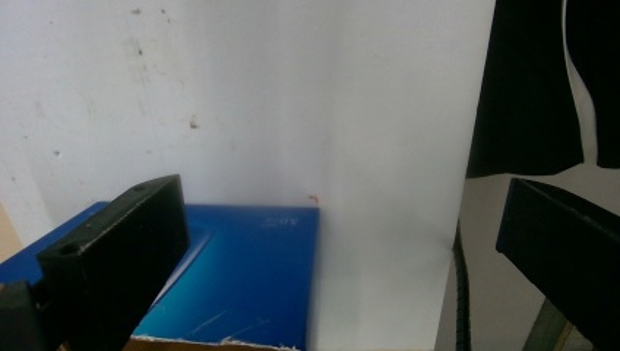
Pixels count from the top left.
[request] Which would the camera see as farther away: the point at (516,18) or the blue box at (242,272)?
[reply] The point at (516,18).
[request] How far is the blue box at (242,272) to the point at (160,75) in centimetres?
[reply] 18.9 cm.
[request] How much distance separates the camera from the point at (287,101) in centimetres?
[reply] 28.3 cm.
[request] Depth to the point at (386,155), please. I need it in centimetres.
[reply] 29.6 cm.
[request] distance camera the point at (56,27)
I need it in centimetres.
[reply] 27.5 cm.
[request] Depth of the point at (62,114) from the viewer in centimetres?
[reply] 30.8 cm.
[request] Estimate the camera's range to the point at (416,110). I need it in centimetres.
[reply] 27.7 cm.
